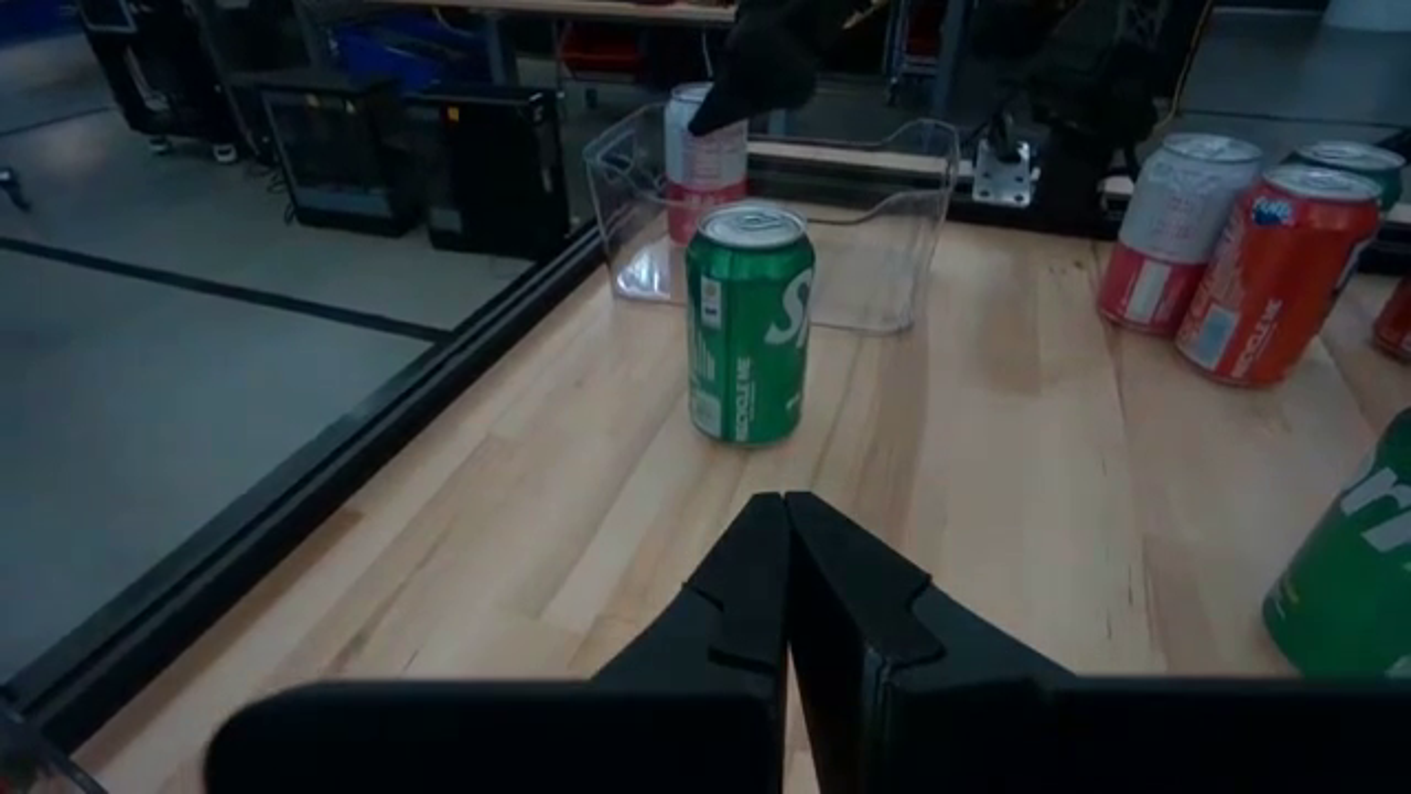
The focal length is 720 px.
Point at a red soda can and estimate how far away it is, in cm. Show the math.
Location: (1202, 166)
Endpoints: (1131, 205), (1213, 248)
Size in pixels = sqrt((1213 - 1131)^2 + (248 - 205)^2) = 93 px
Physical size: about 5.6 cm
Depth = focal length * physical size / size in pixels = 720 * 5.6 / 93 = 43.4 cm
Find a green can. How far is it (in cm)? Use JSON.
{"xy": [752, 250], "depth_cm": 33.1}
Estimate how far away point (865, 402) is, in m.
0.44
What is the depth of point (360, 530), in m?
0.35
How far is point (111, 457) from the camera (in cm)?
170.9
